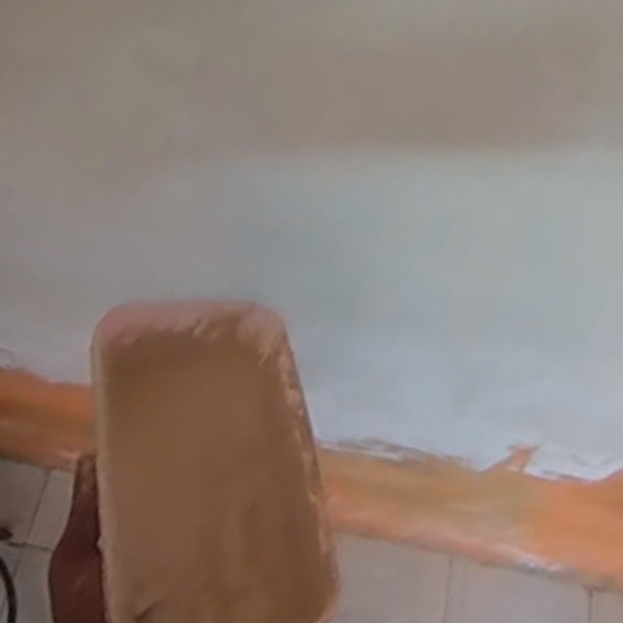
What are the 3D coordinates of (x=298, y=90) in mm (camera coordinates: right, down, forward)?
(-9, -147, 586)

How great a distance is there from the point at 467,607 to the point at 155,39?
1679mm

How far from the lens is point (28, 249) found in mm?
871

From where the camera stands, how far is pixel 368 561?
6.464ft

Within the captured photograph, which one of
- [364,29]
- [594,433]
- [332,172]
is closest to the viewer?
[364,29]

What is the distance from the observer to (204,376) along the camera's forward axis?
529mm

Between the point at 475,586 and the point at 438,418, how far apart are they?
3.211ft

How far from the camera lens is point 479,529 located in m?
1.730

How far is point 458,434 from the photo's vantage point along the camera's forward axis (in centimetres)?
117.7

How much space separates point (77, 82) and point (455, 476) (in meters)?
1.203

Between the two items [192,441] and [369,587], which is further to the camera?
[369,587]

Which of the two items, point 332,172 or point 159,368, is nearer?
point 159,368

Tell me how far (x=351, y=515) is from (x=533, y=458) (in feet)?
1.864

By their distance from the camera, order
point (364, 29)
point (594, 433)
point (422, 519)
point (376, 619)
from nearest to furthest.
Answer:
point (364, 29), point (594, 433), point (422, 519), point (376, 619)

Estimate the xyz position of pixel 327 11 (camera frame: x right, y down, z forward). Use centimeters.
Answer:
(0.9, -17.5, 51.1)

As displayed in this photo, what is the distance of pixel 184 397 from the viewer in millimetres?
531

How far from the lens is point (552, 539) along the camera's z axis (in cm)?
169.9

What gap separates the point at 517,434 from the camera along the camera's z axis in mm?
1154

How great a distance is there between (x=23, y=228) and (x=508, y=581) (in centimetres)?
150.3

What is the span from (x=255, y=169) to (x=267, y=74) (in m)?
0.127

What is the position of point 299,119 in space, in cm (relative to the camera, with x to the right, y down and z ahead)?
(-0.8, -13.5, 61.8)

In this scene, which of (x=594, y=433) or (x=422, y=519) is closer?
(x=594, y=433)

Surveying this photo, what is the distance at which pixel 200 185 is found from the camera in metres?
0.725
